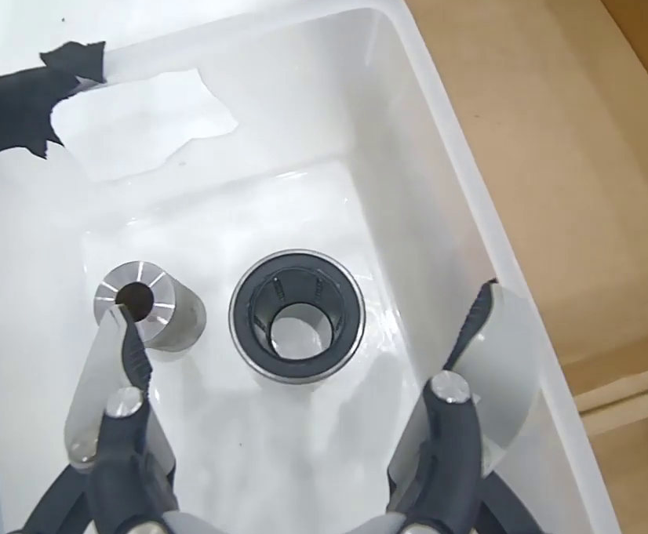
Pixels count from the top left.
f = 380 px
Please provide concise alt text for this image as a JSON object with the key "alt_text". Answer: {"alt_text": "An open two-fingered gripper above a white plastic bin containing a silver metal cylinder and a dark ring-shaped part with a metallic rim."}
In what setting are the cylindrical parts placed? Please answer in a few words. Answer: Inside a white plastic bin
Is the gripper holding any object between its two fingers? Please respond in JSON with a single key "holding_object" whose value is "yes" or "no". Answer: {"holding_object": "no"}
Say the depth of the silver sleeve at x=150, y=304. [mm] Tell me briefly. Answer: From where the picture was taken, the silver sleeve at x=150, y=304 is about 158 mm away.
